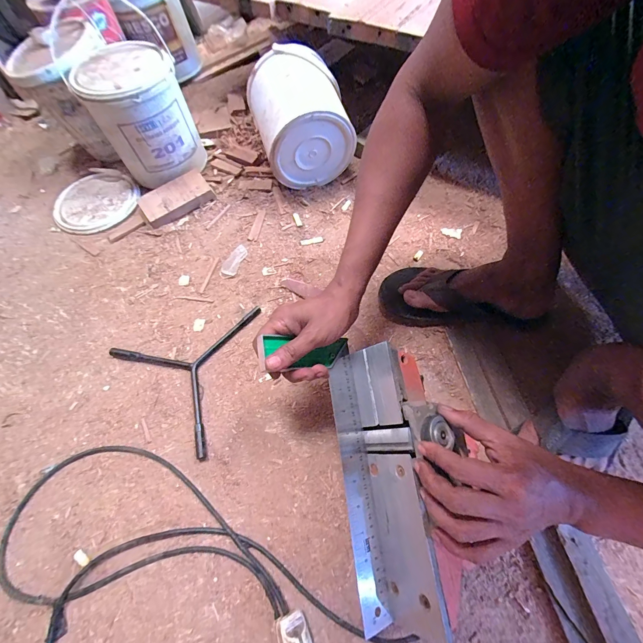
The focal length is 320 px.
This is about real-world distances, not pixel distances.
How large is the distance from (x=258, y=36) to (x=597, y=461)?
4.668 feet

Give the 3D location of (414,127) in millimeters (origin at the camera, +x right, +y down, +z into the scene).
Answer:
(96, -202, 329)

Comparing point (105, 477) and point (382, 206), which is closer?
point (382, 206)

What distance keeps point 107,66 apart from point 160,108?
0.109 meters

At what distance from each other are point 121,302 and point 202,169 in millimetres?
371

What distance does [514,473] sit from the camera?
259mm

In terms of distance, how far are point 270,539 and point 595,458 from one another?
418 millimetres

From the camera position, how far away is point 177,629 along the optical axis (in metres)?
0.372

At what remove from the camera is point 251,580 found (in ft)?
1.280

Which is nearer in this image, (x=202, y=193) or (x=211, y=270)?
(x=211, y=270)

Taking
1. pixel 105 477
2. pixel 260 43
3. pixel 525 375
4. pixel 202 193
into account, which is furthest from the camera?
pixel 260 43

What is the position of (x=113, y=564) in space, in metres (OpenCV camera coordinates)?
(-0.262, 0.307, 0.401)

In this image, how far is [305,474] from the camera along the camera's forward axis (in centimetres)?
44.3

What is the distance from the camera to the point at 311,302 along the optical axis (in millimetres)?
350

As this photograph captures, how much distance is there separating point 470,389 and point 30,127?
51.11 inches

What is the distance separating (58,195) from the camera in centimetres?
74.3

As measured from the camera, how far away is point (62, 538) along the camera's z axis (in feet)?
1.376

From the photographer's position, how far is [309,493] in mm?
432

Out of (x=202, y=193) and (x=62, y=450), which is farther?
(x=202, y=193)

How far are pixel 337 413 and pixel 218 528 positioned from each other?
231 mm

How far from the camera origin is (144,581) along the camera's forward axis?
39.5 centimetres

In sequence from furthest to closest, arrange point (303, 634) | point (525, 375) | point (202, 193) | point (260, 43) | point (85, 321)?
point (260, 43), point (202, 193), point (85, 321), point (525, 375), point (303, 634)

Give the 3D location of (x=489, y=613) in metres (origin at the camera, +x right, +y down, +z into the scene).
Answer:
(0.194, 0.337, 0.367)
